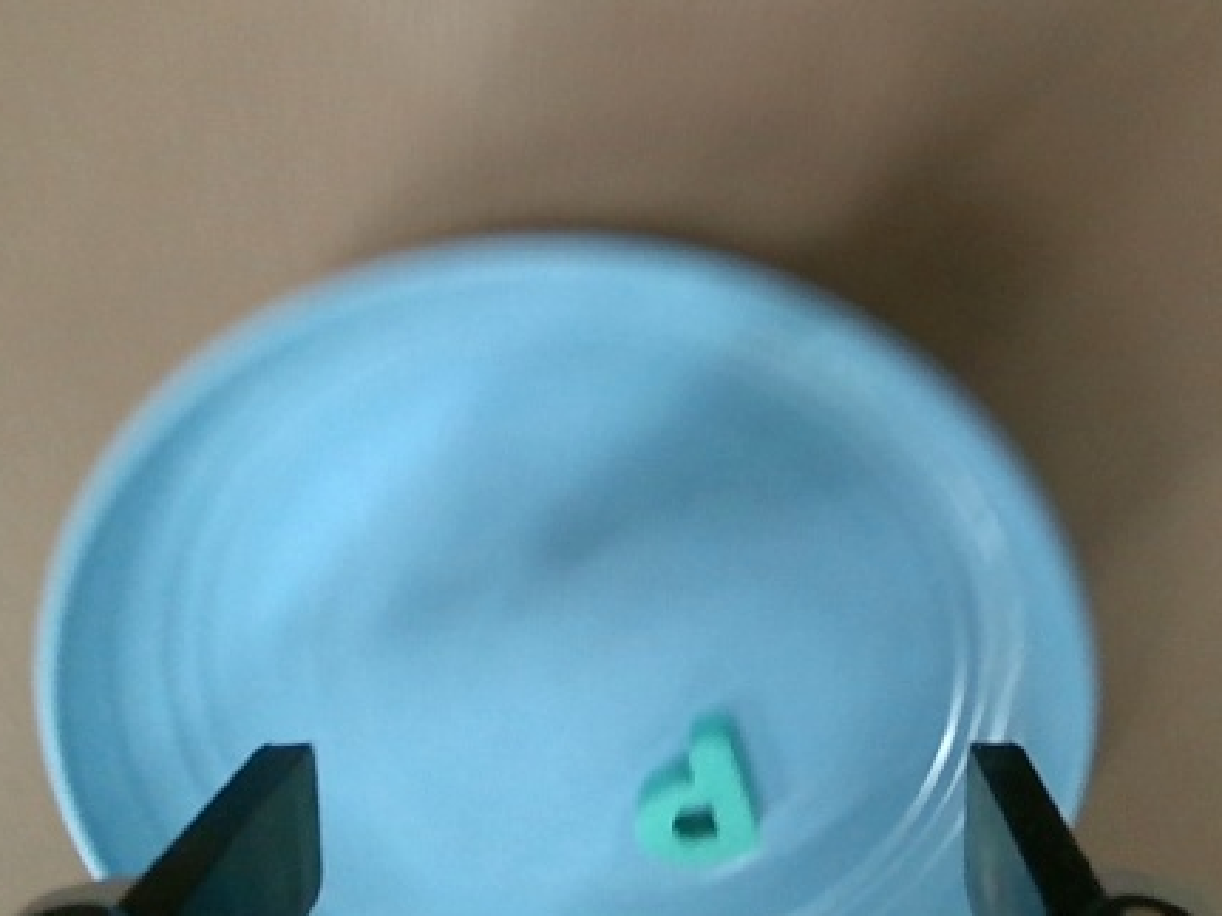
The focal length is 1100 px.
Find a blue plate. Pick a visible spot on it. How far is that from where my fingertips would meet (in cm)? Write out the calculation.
Where the fingertips would meet: at (645, 768), depth ≈ 16.4 cm
Blue plate: at (506, 511), depth ≈ 21.4 cm
Forward = object depth − fingertip depth = 21.4 − 16.4 = 5.0 cm
Right of the fingertips ≈ -3.0 cm
Down from the fingertips ≈ -3.1 cm
Distance = √(forward² + right² + down²) = √(5.0² + (-3.0)² + (-3.1)²) = 6.6 cm
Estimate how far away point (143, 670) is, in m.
0.212
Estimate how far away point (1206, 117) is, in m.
0.198
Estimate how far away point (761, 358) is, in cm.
19.7
